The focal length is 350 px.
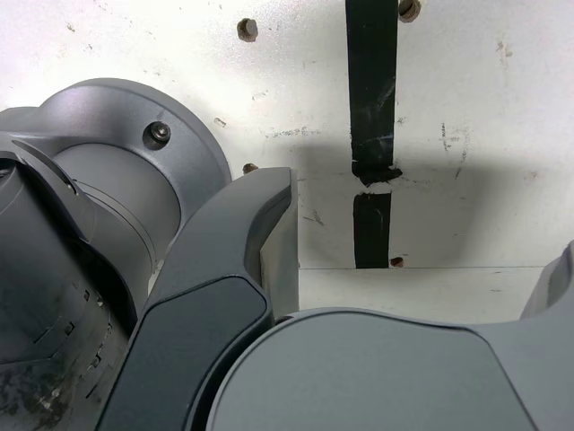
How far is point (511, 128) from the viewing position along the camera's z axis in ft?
0.492

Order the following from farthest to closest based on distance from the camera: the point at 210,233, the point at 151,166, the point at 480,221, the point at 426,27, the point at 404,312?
the point at 404,312 > the point at 480,221 > the point at 151,166 > the point at 426,27 > the point at 210,233

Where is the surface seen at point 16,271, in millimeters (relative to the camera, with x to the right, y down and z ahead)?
(-63, 13, 82)

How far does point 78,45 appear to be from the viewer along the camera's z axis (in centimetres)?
14.5

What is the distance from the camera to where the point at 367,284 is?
0.215 m

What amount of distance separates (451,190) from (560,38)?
7.1 centimetres

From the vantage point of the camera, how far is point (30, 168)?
3.50 inches

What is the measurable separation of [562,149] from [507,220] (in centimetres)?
4.1

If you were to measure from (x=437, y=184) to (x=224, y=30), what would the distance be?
0.388 feet

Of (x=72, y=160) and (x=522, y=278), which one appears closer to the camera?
(x=72, y=160)

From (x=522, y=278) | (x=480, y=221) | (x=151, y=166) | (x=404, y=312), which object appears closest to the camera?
(x=151, y=166)

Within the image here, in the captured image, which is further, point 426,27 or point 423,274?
point 423,274

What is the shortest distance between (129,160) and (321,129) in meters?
0.085

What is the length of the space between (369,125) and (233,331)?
0.391 feet

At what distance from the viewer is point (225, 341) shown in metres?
0.063

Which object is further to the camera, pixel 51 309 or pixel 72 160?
pixel 72 160

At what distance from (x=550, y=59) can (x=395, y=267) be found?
4.74 inches

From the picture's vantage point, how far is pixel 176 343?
64 mm

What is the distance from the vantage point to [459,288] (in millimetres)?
210

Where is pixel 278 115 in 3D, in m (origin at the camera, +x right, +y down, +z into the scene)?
(-0.003, -0.045, 0.156)

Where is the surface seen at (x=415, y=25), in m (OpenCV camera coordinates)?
(0.049, -0.072, 0.131)

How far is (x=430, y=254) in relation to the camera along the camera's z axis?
0.196 m

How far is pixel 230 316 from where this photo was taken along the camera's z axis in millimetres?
67
